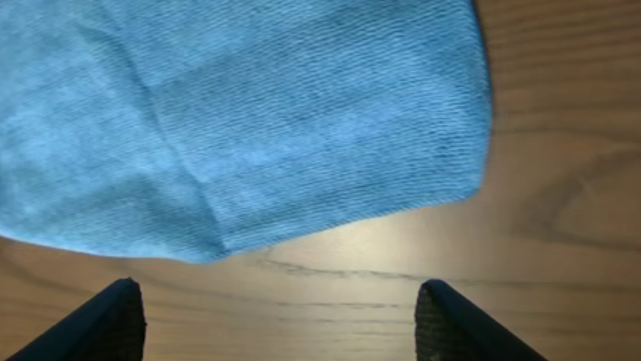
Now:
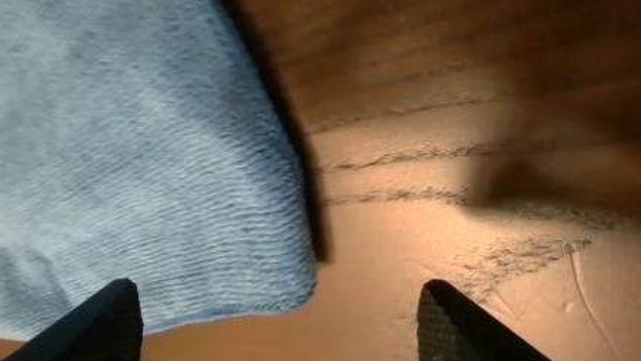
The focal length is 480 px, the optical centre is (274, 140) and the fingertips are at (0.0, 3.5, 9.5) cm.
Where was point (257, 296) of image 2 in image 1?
[441, 192]
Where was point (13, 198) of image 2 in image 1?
[209, 126]
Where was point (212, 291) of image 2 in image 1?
[390, 194]
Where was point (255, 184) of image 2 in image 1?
[469, 117]
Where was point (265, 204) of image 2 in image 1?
[472, 129]
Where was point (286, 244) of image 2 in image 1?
[479, 155]
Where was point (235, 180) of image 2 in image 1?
[447, 115]
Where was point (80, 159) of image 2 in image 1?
[307, 97]
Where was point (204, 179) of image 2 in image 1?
[414, 114]
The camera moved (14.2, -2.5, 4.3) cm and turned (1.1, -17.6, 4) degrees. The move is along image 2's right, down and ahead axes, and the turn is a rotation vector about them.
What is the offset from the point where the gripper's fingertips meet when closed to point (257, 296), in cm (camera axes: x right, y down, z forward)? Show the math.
Same point in image 1: (441, 192)
Lens distortion: small
Without the rotation = (441, 192) rotated by (-1.1, 17.6, -4) degrees = (638, 192)
Parallax in x = 638 - 257 = 381 px
Pixels from centre = 638 - 274 = 364 px
Depth = (focal length * move right - pixels from centre * move ahead) / parallax = (480 * 14.2 - 364 * 4.3) / 381 = (6816 - 1565.2) / 381 = 5250.8 / 381 = 13.8 cm
Right of the camera = (x - centre x) * depth / focal length = (257 - 274) * 13.8 / 480 = -0.5 cm
Down from the camera = (y - centre y) * depth / focal length = (296 - 140) * 13.8 / 480 = 4.5 cm
Offset = (right, down, depth) - fingertips = (-0.5, 4.5, 13.8) - (0.0, 3.5, 9.5) = (-0.5, 1.0, 4.3) cm
Between the fingers? no
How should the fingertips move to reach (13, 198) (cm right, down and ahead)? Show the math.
Same point in image 1: (209, 126)
Lens distortion: small
Without the rotation = (209, 126) rotated by (-1.1, 17.6, -4) degrees = (357, 135)
Parallax in x = 357 - 13 = 344 px
Pixels from centre = 357 - 274 = 83 px
Depth = (focal length * move right - pixels from centre * move ahead) / parallax = (480 * 14.2 - 83 * 4.3) / 344 = (6816 - 356.9) / 344 = 6459.1 / 344 = 18.8 cm
Right of the camera = (x - centre x) * depth / focal length = (13 - 274) * 18.8 / 480 = -10.2 cm
Down from the camera = (y - centre y) * depth / focal length = (198 - 140) * 18.8 / 480 = 2.3 cm
Offset = (right, down, depth) - fingertips = (-10.2, 2.3, 18.8) - (0.0, 3.5, 9.5) = (-10.2, -1.2, 9.3) cm
Between the fingers? no
